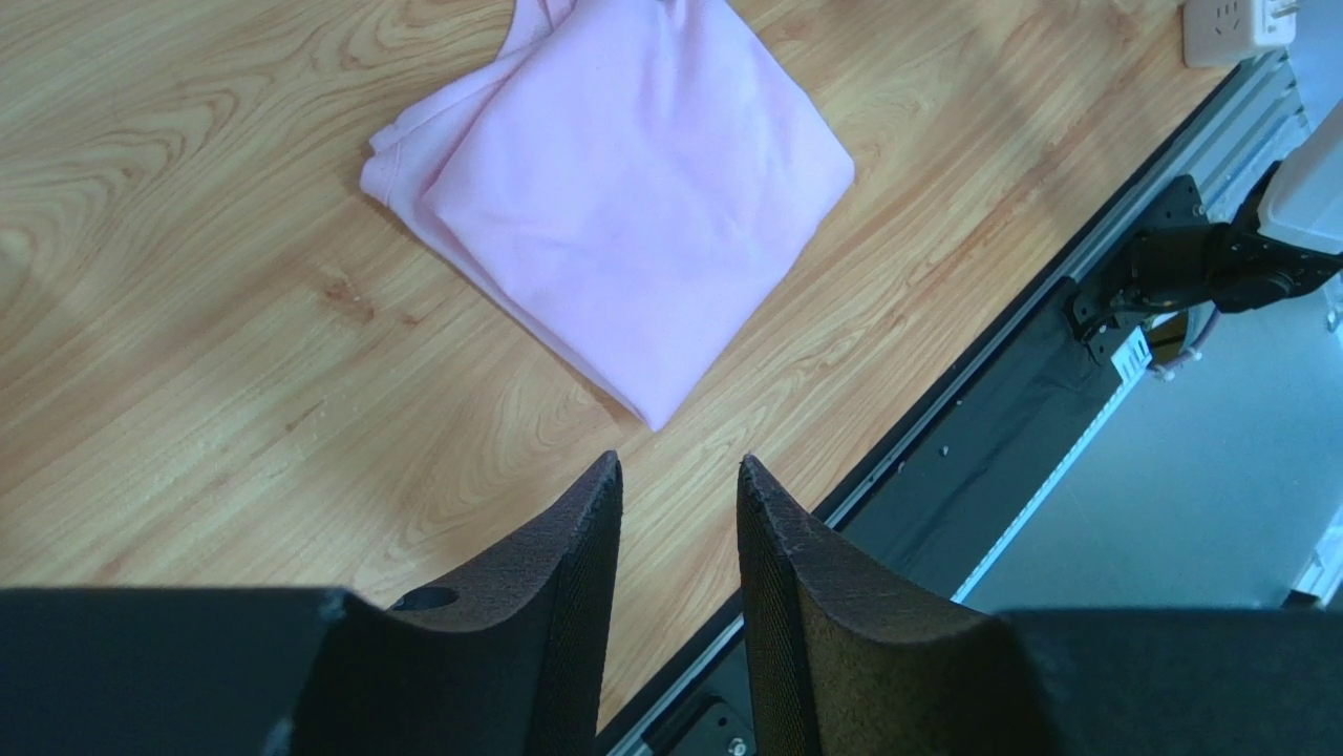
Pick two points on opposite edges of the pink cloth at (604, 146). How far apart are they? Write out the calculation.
Physical size ~ 20.4 cm
Edges: (498, 56), (772, 288)
Size in the image = sqrt((772 - 498)**2 + (288 - 56)**2) = 359 px
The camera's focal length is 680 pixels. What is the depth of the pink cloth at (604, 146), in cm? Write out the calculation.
Distance = focal length * physical size / size in the image = 680 * 20.4 / 359 = 38.6 cm
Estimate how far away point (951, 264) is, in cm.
50.7
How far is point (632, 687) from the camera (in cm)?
42.1
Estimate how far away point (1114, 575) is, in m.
0.614
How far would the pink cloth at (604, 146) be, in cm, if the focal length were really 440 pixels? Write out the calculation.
Distance = focal length * physical size / size in the image = 440 * 20.4 / 359 = 25.0 cm
